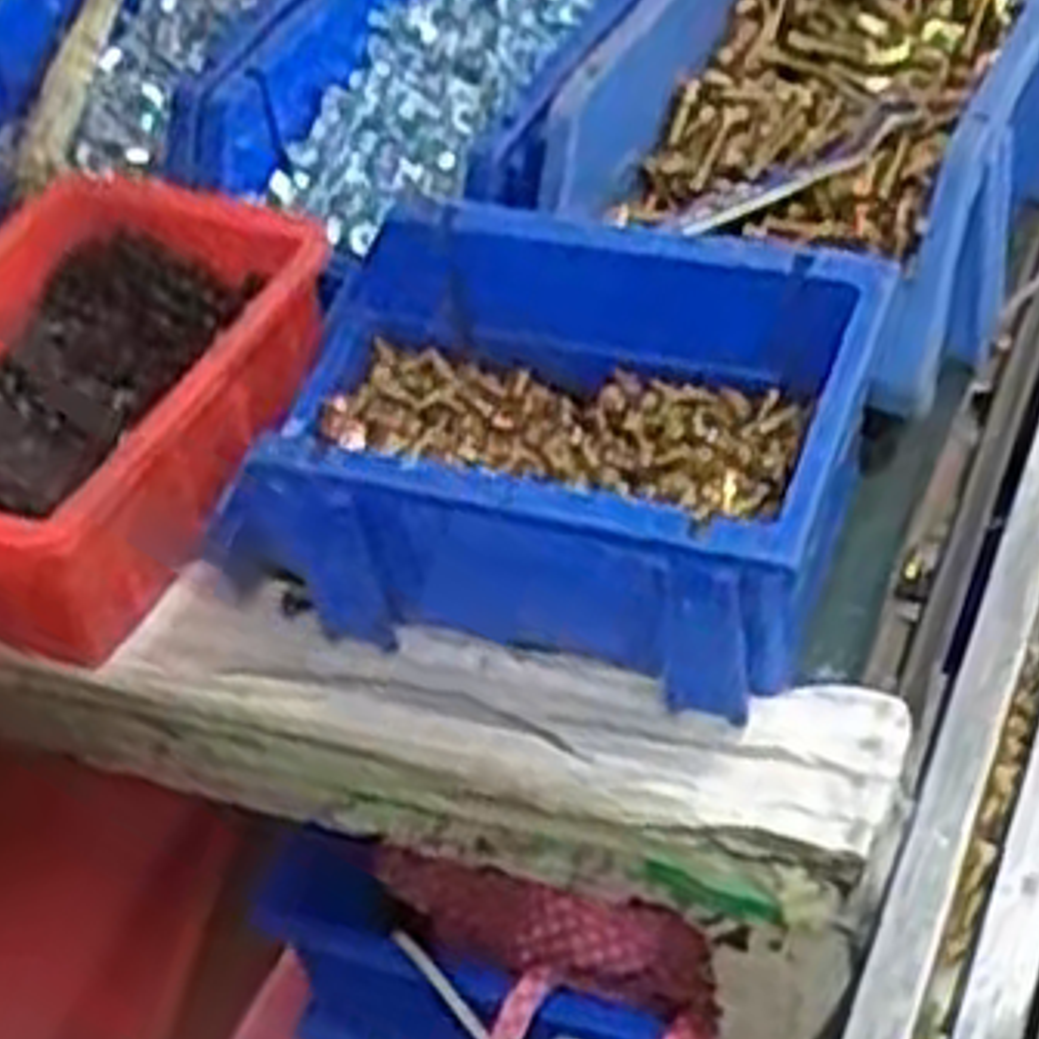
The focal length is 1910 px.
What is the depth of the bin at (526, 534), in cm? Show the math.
Edges: (253, 447), (825, 570)
True span ≈ 15.2 cm
Apparent span = √((825 - 253)² + (570 - 447)²) = 585 px
Distance = focal length × true span / apparent span = 1910 × 15.2 / 585 = 49.6 cm
